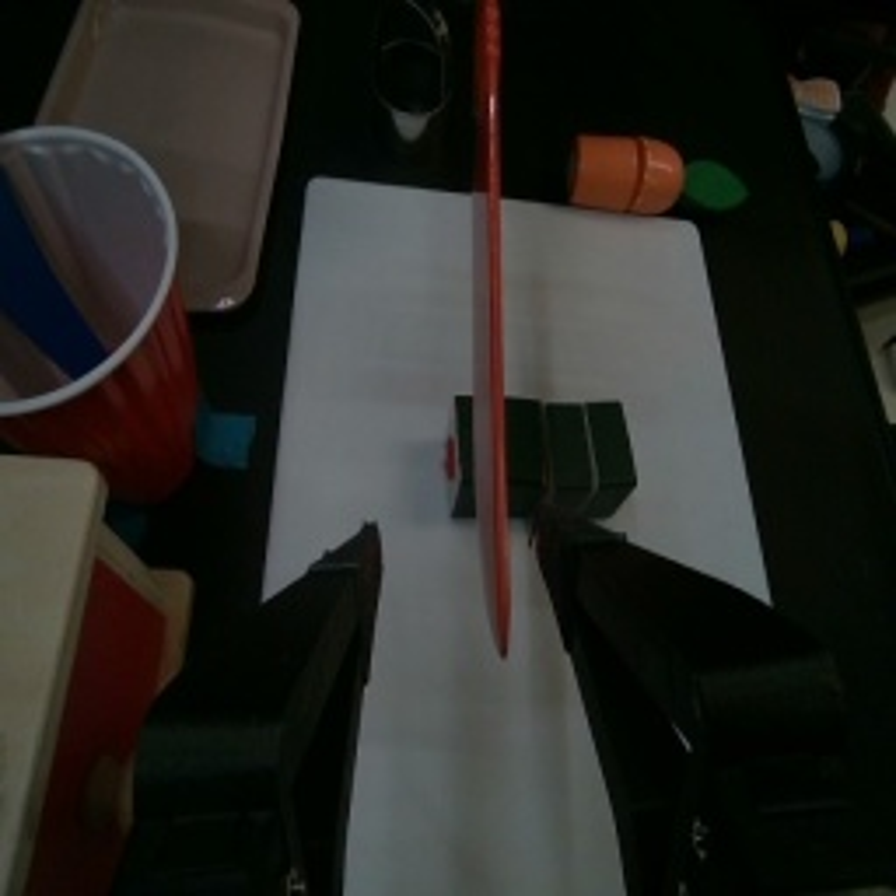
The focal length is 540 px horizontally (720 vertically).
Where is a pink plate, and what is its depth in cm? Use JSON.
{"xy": [155, 71], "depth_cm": 40.4}
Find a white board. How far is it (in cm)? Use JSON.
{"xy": [386, 316], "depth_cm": 36.0}
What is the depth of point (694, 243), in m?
0.410
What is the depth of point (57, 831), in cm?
17.7
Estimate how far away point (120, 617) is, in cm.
21.9
